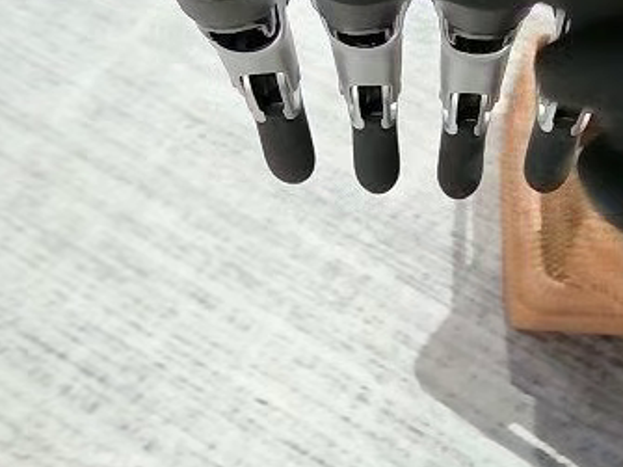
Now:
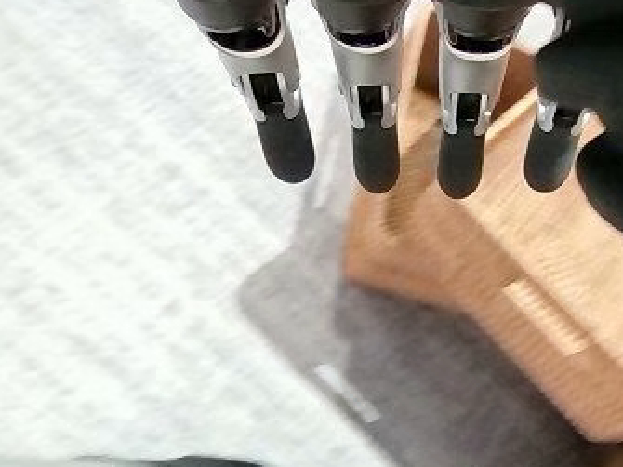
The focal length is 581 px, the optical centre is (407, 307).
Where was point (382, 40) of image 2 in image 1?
on the gripper
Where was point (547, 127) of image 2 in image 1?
on the gripper
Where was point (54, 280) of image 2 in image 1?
[261, 393]
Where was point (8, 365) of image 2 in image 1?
out of view
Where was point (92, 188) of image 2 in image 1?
[273, 304]
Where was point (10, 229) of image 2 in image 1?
[217, 357]
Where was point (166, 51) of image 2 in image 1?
hidden
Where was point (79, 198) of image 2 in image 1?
[264, 315]
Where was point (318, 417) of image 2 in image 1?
out of view
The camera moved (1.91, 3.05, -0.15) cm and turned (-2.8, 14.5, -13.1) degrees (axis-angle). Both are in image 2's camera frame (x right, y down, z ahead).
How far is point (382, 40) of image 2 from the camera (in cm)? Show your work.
Match in image 1: it moves with the camera, so can't triangulate
Depth ~ 13.7 cm
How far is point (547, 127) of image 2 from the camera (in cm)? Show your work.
Match in image 1: it moves with the camera, so can't triangulate
Depth ~ 15.9 cm
